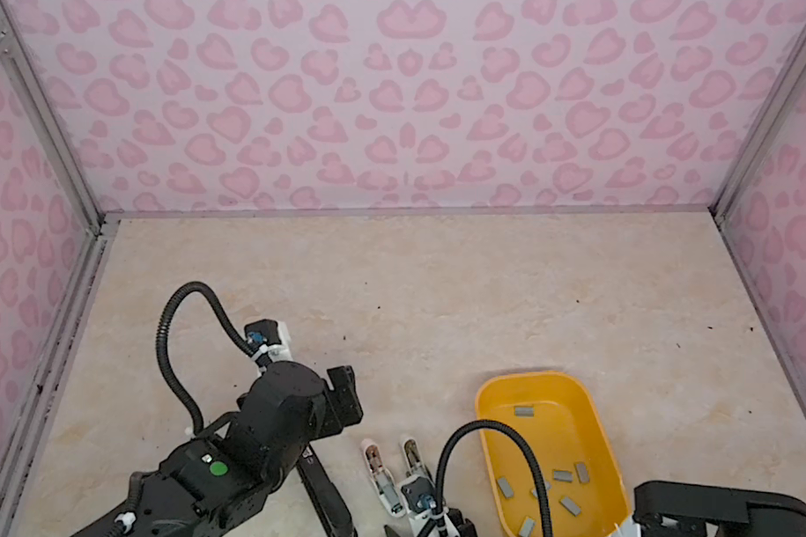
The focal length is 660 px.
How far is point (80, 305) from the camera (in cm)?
113.2
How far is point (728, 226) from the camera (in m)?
1.272
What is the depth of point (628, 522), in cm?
52.5
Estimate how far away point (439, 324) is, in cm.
108.1
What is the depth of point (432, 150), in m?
1.170
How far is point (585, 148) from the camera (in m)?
1.171
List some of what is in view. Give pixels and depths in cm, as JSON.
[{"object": "pink mini stapler", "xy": [369, 448], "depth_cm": 86.9}]
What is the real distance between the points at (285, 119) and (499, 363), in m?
0.537
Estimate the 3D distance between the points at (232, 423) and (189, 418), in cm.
4.4
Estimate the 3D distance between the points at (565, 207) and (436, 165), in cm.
27.6
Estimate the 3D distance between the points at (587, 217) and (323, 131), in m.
0.519
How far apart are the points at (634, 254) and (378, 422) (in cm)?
57.0
